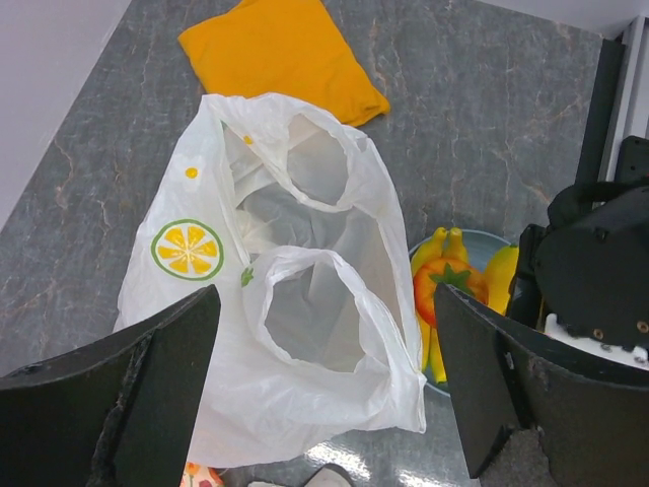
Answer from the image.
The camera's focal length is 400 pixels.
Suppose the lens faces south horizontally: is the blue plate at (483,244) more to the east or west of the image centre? west
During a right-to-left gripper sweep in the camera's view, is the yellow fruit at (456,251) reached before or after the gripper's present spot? before
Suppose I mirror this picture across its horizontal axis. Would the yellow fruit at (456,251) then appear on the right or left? right
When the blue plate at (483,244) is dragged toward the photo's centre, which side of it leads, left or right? left
